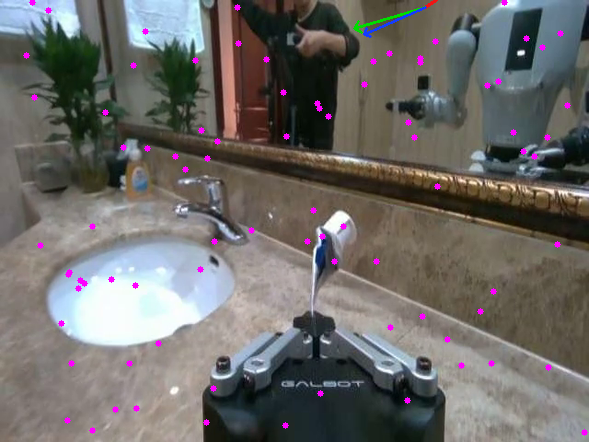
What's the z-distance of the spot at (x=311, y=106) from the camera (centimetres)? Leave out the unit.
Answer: 175.0
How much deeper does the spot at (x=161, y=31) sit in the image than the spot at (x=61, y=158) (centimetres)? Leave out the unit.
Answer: 41.8
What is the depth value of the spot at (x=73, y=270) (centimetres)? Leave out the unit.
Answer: 62.8
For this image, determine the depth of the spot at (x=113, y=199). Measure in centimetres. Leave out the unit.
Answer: 105.1
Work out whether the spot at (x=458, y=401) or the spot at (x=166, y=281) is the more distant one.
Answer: spot at (x=166, y=281)
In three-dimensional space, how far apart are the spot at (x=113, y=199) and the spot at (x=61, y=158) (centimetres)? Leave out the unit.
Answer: 30.0
